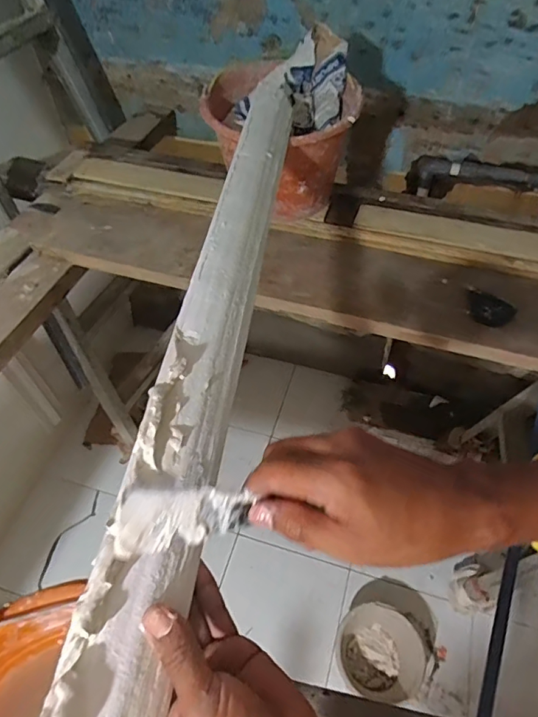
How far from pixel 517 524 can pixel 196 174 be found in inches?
37.72

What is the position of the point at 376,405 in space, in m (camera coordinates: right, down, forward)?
(0.468, 0.205, 2.075)

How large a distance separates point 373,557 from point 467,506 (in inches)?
2.49

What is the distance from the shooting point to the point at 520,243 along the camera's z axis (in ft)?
2.85

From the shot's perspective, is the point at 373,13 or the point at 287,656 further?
the point at 287,656

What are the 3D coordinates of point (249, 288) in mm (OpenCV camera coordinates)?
(-20, -74, 508)

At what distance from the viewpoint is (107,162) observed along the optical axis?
1.08 m

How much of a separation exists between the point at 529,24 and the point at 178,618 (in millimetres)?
1322

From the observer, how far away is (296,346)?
2.09 metres

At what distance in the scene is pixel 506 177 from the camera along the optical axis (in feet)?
4.17

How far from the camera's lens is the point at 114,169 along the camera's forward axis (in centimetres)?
106.7

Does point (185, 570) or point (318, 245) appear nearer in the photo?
point (185, 570)

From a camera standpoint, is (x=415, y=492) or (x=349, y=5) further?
(x=349, y=5)

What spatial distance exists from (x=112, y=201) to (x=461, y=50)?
34.19 inches

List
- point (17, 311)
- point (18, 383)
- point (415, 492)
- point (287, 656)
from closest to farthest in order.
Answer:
point (415, 492) < point (17, 311) < point (287, 656) < point (18, 383)

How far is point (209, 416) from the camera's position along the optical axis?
0.40 meters

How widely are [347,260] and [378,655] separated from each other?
1253 millimetres

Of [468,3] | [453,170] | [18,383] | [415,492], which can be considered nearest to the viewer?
[415,492]

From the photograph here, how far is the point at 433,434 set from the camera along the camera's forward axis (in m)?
2.05

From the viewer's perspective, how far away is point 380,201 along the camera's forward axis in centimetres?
97.6

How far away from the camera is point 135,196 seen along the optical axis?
3.385 ft

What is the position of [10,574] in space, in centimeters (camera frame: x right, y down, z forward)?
(-89.0, 74.4, 163.9)

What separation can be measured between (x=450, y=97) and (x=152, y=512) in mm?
1270
